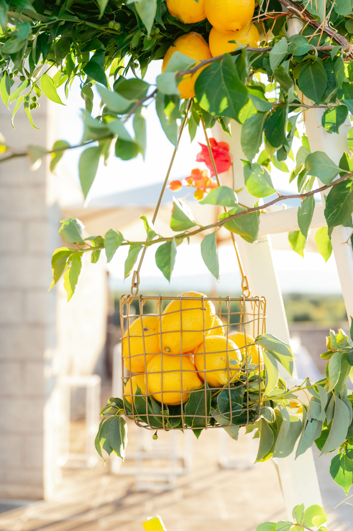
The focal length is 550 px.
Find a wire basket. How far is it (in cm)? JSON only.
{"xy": [196, 369], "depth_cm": 74.5}
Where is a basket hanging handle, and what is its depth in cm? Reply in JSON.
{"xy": [158, 204], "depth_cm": 76.5}
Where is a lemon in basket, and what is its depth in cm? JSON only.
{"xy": [185, 323], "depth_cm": 72.1}
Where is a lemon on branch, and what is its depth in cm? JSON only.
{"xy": [192, 51], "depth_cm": 73.1}
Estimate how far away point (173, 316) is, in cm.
72.8
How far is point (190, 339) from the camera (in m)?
0.727
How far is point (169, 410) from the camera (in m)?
0.733
